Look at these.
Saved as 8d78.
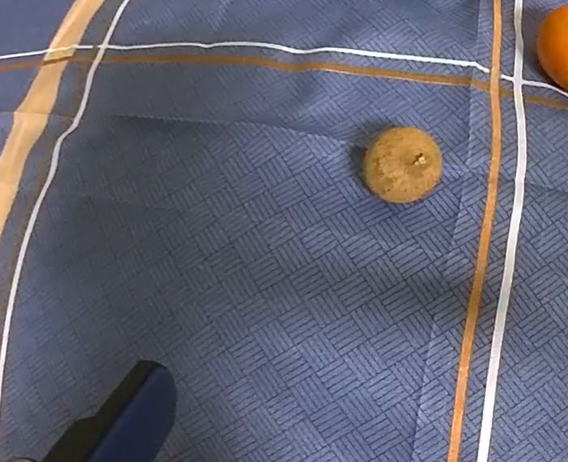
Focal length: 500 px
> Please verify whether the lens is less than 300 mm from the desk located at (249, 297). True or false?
True.
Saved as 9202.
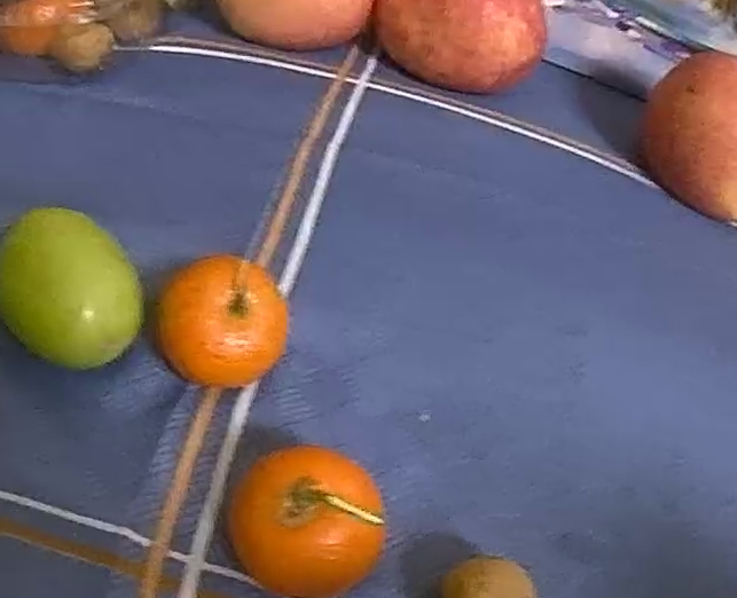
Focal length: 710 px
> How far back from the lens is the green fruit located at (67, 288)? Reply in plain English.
The camera sees the green fruit located at (67, 288) at a depth of 175 mm.
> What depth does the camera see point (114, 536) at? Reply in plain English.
In this image, the depth of point (114, 536) is roughly 161 mm.
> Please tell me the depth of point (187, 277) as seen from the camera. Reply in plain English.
The estimated depth of point (187, 277) from the camera is 187 mm.
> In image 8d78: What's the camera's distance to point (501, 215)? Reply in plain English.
The camera depth at point (501, 215) is 161 mm.
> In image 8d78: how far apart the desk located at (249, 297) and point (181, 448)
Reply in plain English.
Measured point to point, the desk located at (249, 297) and point (181, 448) are 61 mm apart.
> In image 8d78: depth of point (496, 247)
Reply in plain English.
Looking through the camera, point (496, 247) is about 159 mm away.
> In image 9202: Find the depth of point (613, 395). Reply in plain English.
The depth of point (613, 395) is 225 mm.
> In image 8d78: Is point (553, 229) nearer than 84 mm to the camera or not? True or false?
False.
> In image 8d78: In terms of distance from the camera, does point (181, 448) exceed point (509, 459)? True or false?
True.
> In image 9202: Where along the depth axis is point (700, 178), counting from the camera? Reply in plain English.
The camera sees point (700, 178) at a depth of 293 mm.
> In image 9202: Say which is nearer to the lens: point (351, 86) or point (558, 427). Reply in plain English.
In the comparison between point (351, 86) and point (558, 427), the closer to the camera is point (558, 427).
